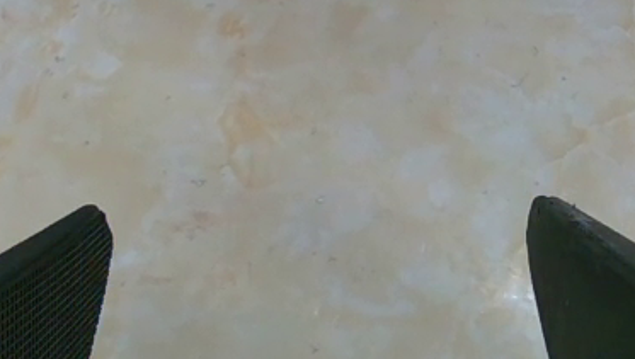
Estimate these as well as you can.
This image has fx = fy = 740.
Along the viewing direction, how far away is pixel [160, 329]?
25 centimetres
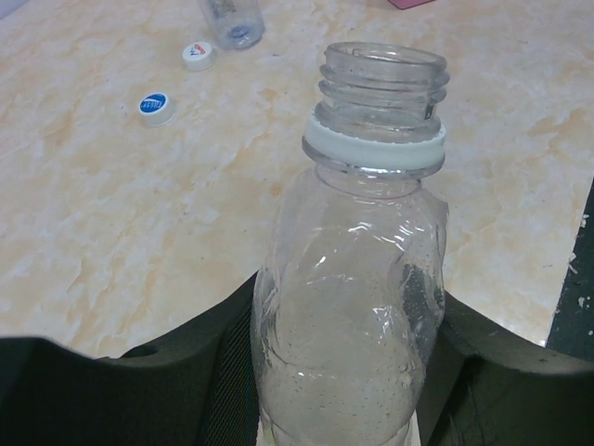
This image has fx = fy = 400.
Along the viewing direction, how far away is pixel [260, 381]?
11 centimetres
